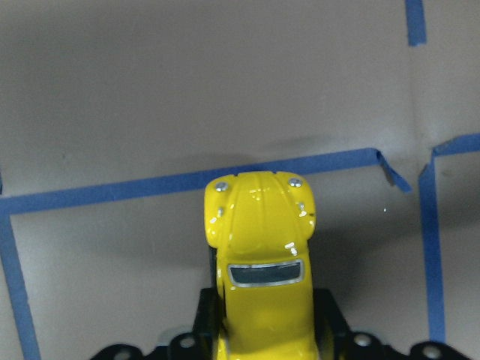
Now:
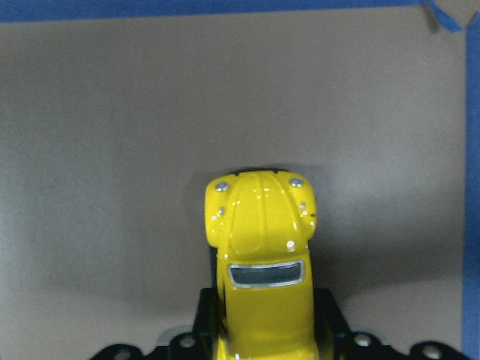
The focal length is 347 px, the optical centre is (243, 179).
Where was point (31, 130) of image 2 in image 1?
[75, 283]
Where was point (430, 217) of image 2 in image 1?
[401, 324]
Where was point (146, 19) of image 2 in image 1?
[158, 192]
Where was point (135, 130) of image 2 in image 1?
[156, 276]
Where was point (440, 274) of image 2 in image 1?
out of view
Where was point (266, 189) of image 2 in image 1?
moved
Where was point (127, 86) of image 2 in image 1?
[147, 244]
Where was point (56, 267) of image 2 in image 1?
out of view
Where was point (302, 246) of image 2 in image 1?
moved
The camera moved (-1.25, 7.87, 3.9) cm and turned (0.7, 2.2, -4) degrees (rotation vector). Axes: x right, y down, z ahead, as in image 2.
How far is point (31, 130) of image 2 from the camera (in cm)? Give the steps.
Same point in image 1: (75, 283)
Lens distortion: small
With the camera's turn undone = (75, 283) rotated by (-0.7, -2.2, 4) degrees = (50, 277)
Parallax in y = 277 − 130 = 147 px
Pixels from centre = 277 − 179 = 98 px
Depth = (focal length × move down − pixels from centre × move ahead) ÷ parallax = (347 × 7.87 − 98 × 3.9) ÷ 147 = (2730.89 − 382.2) ÷ 147 = 2348.69 ÷ 147 = 16.0 cm
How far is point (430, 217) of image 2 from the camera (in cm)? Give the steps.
Same point in image 1: (401, 324)
Lens distortion: small
With the camera's turn undone = (401, 324) rotated by (-0.7, -2.2, 4) degrees = (376, 337)
Parallax in y = 337 − 217 = 120 px
Pixels from centre = 337 − 179 = 158 px
Depth = (focal length × move down − pixels from centre × move ahead) ÷ parallax = (347 × 7.87 − 158 × 3.9) ÷ 120 = (2730.89 − 616.2) ÷ 120 = 2114.69 ÷ 120 = 17.6 cm
